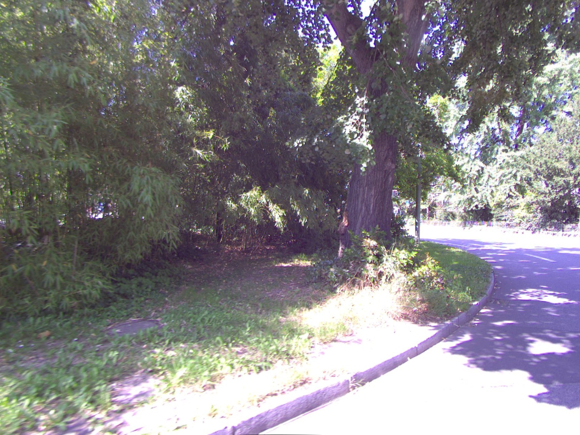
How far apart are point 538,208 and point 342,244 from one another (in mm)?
32408

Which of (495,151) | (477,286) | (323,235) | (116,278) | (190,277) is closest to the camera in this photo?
(116,278)

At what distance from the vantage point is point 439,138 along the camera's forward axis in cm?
763

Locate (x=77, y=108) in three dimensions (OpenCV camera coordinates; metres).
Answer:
(-2.87, -1.40, 4.72)

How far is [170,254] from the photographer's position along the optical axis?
7.69 meters

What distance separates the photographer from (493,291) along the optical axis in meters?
7.67

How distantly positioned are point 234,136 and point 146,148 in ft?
13.3

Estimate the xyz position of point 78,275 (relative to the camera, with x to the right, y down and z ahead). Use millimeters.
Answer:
(-2484, 653, 4105)

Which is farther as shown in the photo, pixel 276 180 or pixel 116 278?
pixel 276 180

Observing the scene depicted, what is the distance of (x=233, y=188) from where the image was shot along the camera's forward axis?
9.45 meters

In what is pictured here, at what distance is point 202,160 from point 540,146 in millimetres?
30738

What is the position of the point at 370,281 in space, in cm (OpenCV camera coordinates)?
(131, 101, 587)

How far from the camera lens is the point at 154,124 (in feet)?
21.2

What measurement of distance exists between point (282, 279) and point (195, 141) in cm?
438

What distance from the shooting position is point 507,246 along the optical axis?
18.4 m

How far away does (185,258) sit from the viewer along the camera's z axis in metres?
8.02

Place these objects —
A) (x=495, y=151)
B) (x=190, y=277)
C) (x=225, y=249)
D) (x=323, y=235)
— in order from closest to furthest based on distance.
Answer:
(x=190, y=277)
(x=225, y=249)
(x=323, y=235)
(x=495, y=151)

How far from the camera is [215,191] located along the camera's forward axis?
937 centimetres

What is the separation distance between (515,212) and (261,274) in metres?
34.7

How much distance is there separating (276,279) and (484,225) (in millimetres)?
37679

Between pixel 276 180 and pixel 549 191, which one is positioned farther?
pixel 549 191

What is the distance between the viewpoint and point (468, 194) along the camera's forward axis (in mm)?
38936
